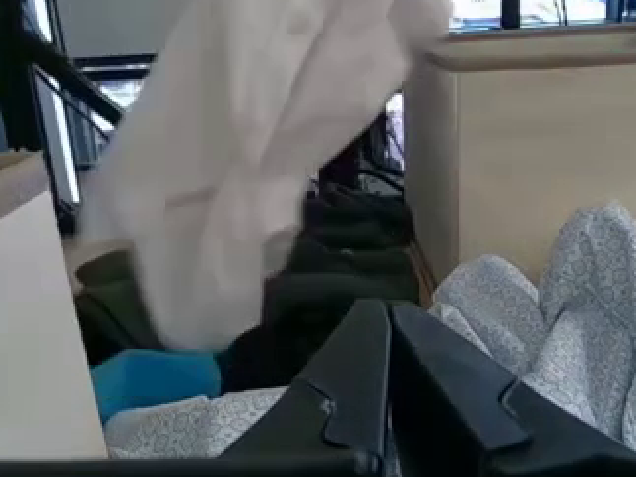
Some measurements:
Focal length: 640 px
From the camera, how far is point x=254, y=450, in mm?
59 millimetres.

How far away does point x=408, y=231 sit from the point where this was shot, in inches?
26.2 inches.

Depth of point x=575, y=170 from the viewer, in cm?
44.7 centimetres.

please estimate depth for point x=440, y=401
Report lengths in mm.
72 millimetres.

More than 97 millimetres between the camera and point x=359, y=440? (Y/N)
N.

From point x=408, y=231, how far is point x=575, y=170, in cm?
24.0 centimetres.

